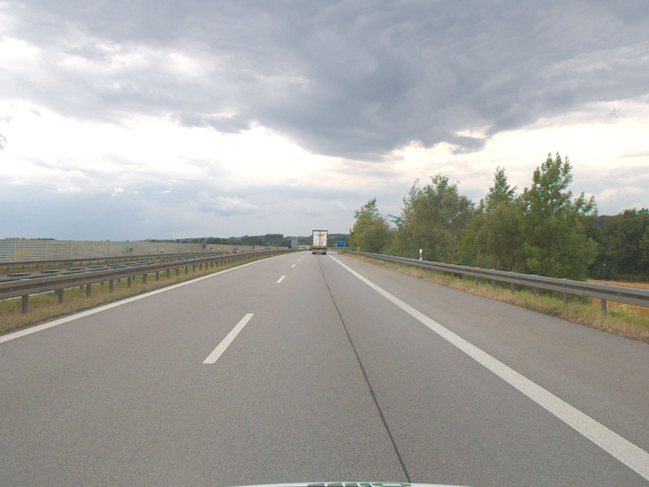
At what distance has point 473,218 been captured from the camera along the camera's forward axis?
39.4 metres

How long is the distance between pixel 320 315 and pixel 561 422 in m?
8.68

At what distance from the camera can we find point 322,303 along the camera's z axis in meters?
16.9

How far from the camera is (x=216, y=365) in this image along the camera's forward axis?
824cm

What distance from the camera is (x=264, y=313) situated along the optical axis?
1444 cm

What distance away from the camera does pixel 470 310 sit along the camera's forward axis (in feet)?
50.4

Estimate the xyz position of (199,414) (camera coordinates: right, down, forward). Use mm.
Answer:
(-1122, 1458, 5877)

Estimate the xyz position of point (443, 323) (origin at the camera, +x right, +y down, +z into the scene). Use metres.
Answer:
(2.33, 1.49, 12.77)

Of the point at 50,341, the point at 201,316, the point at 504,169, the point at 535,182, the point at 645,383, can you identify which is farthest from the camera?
the point at 504,169

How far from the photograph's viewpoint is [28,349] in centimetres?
943

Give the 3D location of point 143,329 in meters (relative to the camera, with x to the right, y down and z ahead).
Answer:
(-3.16, 1.44, 11.49)

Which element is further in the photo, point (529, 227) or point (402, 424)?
point (529, 227)

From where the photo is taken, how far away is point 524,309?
51.2ft

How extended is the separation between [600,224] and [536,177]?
4222 mm

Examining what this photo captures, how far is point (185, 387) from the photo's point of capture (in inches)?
277

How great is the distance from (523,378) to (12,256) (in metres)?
46.3

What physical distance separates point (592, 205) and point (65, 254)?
138ft

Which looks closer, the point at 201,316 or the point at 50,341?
the point at 50,341

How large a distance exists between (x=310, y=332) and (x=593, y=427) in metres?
6.38

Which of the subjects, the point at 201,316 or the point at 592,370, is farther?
the point at 201,316

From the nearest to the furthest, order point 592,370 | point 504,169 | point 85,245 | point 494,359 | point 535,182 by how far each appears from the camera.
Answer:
point 592,370
point 494,359
point 535,182
point 504,169
point 85,245

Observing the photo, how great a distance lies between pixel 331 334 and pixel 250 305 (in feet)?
17.8

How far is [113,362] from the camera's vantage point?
27.2 feet
